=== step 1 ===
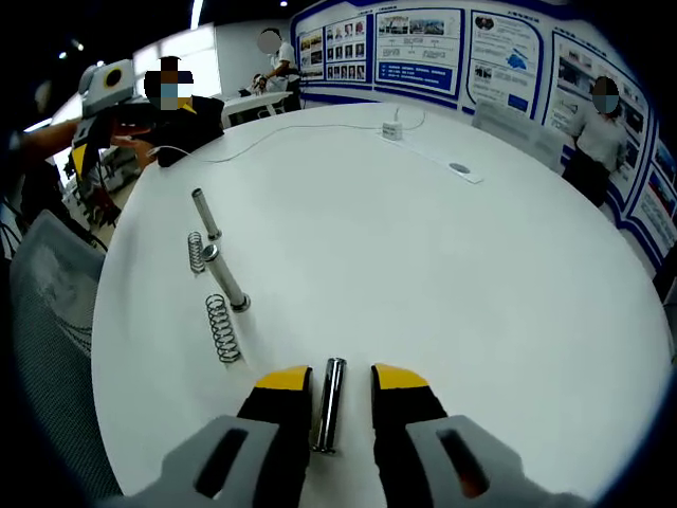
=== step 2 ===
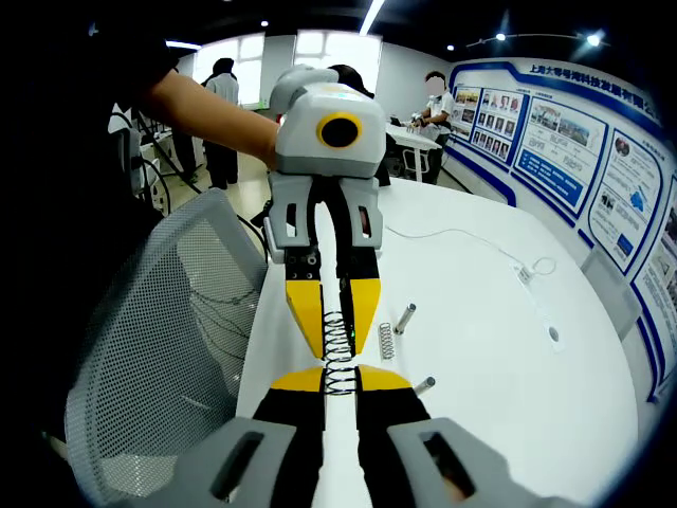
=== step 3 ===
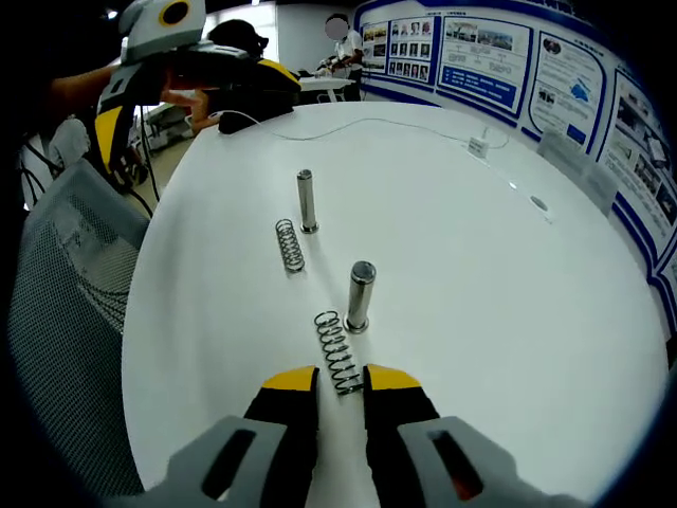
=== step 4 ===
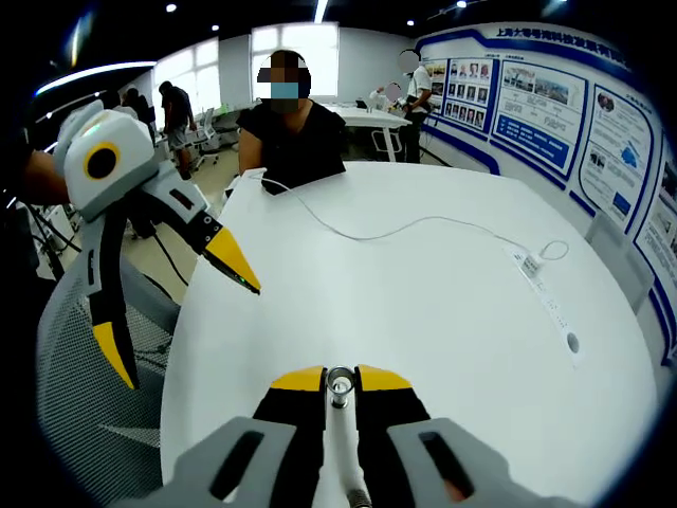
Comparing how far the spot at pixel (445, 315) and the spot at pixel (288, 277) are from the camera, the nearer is the spot at pixel (445, 315).
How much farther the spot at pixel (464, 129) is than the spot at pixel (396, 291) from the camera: 2.084 metres.
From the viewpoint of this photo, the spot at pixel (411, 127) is 1.923 metres away.
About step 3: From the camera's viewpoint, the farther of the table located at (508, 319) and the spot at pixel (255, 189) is the spot at pixel (255, 189).
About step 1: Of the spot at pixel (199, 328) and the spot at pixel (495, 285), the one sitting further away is the spot at pixel (495, 285).
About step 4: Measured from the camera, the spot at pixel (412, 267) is 0.323 metres away.
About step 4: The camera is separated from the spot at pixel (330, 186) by 0.517 metres.
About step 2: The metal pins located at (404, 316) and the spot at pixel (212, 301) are 0.261 metres apart.
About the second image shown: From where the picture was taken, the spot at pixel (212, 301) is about 0.269 metres away.
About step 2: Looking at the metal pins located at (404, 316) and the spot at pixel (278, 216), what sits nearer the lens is the spot at pixel (278, 216).
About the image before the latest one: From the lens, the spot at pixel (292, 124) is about 0.443 metres away.
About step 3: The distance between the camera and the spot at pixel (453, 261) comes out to 0.179 metres.
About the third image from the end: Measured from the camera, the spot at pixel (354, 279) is 0.140 metres away.
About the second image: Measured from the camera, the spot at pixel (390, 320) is 0.320 metres away.
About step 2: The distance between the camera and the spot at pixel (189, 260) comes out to 0.240 metres.
